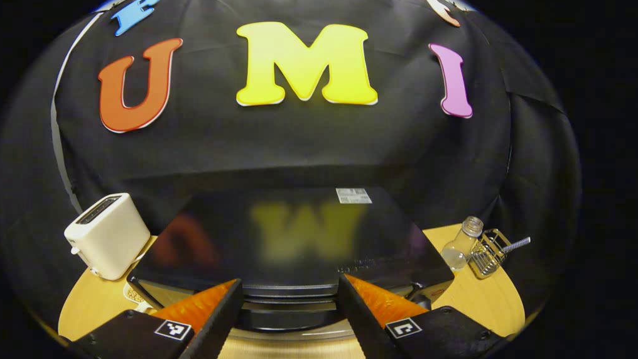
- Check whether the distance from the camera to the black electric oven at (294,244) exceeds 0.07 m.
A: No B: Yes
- B
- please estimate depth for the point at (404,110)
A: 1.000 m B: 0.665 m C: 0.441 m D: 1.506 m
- C
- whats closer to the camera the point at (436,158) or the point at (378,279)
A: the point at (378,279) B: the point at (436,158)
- A
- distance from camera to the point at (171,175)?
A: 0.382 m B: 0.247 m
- A
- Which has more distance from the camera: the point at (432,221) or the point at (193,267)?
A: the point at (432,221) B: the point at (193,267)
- A
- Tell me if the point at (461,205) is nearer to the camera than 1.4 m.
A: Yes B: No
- A
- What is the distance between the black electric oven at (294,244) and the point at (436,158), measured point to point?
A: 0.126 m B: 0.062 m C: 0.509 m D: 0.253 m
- C
